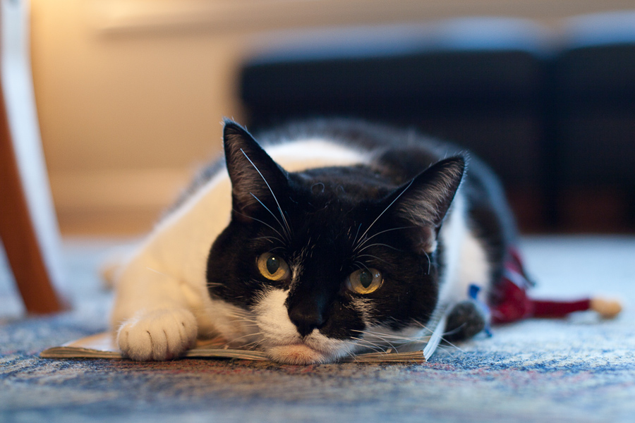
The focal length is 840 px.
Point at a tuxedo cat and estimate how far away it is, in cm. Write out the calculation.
Pixel: (317, 247)
Edges: (117, 289), (506, 207)
Size in pixels = sqrt((506 - 117)^2 + (289 - 207)^2) = 398 px
Physical size: about 20.2 cm
Depth = focal length * physical size / size in pixels = 840 * 20.2 / 398 = 42.6 cm
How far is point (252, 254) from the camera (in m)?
0.42
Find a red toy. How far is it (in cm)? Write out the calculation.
Pixel: (528, 307)
Edges: (493, 292), (619, 312)
Size in pixels = sqrt((619 - 493)^2 + (312 - 292)^2) = 128 px
Physical size: about 8.1 cm
Depth = focal length * physical size / size in pixels = 840 * 8.1 / 128 = 53.2 cm
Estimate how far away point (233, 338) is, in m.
0.43
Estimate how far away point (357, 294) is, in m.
0.41
